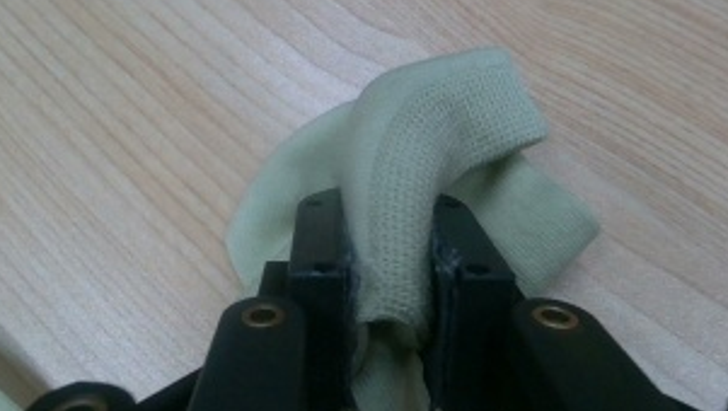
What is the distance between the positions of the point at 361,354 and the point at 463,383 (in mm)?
16

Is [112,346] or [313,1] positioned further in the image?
[313,1]

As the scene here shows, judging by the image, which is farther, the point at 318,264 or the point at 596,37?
the point at 596,37

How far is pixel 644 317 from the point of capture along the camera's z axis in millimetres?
112

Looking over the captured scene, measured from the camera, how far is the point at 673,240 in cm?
11.9

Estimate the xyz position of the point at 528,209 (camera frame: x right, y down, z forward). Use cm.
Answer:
(3.0, 0.1, 10.0)

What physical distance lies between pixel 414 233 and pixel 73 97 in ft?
0.339

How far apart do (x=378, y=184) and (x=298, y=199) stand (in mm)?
19

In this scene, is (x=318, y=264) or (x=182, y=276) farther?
(x=182, y=276)

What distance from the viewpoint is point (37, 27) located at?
144 millimetres

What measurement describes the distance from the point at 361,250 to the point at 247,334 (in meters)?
0.028

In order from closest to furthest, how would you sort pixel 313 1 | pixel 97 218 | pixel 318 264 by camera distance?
1. pixel 318 264
2. pixel 97 218
3. pixel 313 1

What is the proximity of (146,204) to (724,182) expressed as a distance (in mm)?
133

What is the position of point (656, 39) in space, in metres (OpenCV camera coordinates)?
(0.074, -0.042, 0.139)

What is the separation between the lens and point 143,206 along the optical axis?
0.403ft

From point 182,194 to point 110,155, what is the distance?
23mm

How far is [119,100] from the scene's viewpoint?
0.134 m

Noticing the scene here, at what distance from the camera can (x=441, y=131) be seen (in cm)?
9.8

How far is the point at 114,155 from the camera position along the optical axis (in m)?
0.128

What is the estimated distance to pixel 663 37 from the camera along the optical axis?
0.139m

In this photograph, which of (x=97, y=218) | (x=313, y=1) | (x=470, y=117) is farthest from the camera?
(x=313, y=1)

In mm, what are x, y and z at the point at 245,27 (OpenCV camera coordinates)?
(-33, -49, 143)

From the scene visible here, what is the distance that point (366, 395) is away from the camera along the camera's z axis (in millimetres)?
83
